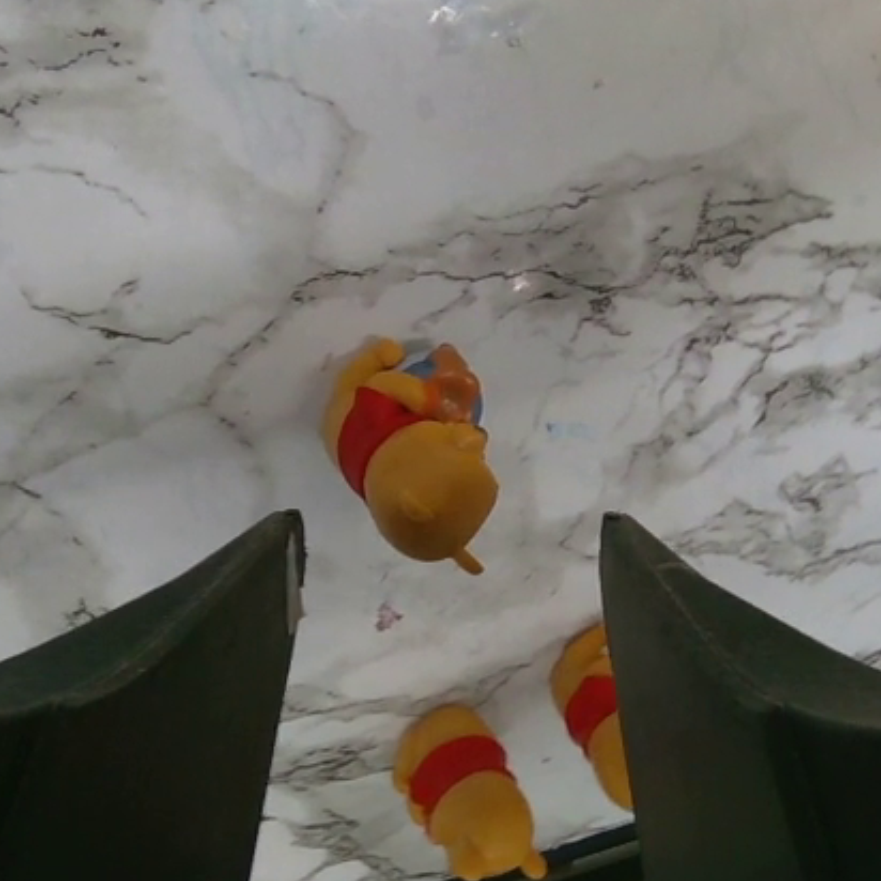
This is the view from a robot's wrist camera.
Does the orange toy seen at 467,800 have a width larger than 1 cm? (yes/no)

yes

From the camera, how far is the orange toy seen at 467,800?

20.7 cm

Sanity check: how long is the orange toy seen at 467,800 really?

4.6 cm

